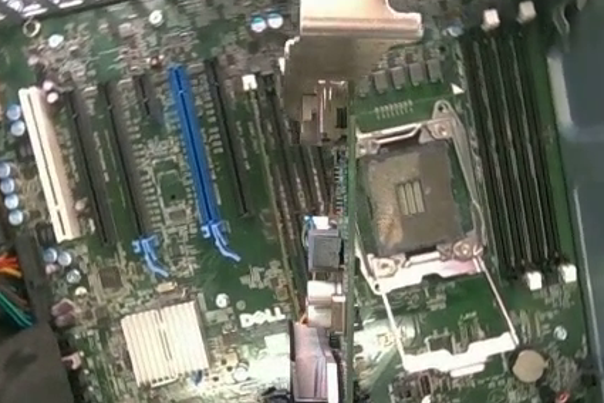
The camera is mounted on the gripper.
- gripper aperture needed for the white heatsink at (166,345)?
1) 4 in 2) 8 in 3) 18 in 4) 2 in
- 4)
- Report the depth value at the CPU socket.
1) 4 in 2) 6 in 3) 9 in 4) 13 in
- 4)
- I'd like to know the distance between the CPU socket at (419,212) and the motherboard at (164,188).
1) 6 in 2) 9 in
- 1)
- Camera distance of the white heatsink at (166,345)?
1) 18 in 2) 13 in 3) 25 in
- 2)
- What's the depth of the motherboard in this frame?
1) 13 in 2) 7 in
- 1)
